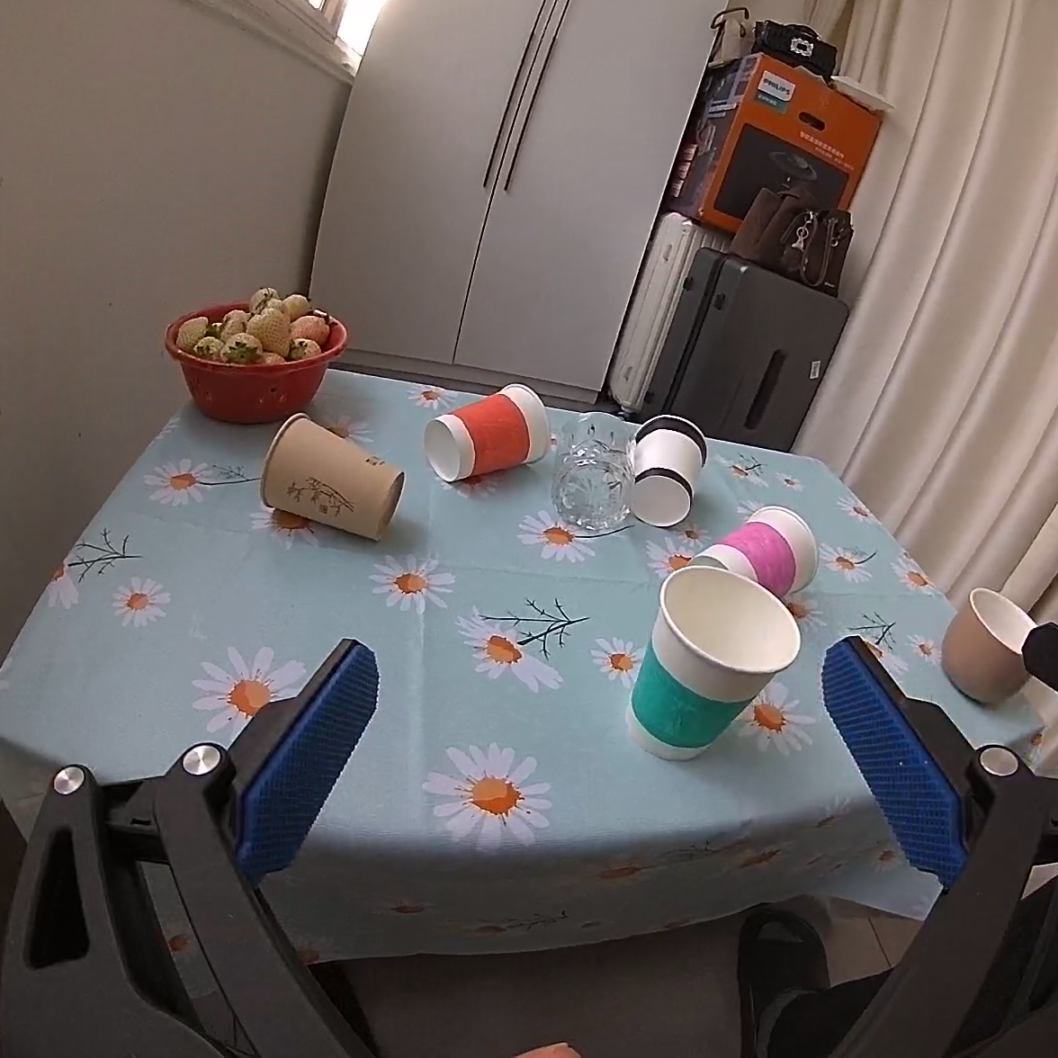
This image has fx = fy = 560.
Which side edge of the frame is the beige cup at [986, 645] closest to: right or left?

right

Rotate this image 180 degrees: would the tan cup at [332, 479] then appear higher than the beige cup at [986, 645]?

no

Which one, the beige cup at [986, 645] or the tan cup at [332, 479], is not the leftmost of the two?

the beige cup

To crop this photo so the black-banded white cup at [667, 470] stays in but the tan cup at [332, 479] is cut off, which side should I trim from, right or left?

left

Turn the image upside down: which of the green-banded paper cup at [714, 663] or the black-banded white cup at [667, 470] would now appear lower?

the black-banded white cup

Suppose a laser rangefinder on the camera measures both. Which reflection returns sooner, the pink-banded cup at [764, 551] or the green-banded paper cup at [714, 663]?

the green-banded paper cup

